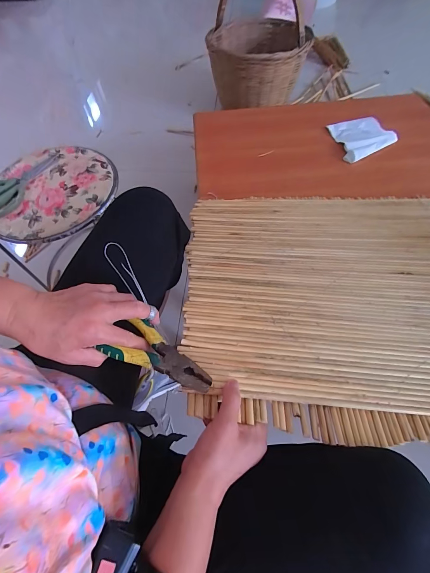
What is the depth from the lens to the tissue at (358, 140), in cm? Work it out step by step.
Opposite edges: (342, 159), (395, 132)
True size across the view ≈ 15.9 cm
Apparent size = √((395 − 342)² + (159 − 132)²) = 59 px
Focal length ≈ 270 px
Depth = focal length × true size ÷ apparent size = 270 × 15.9 ÷ 59 = 72.8 cm
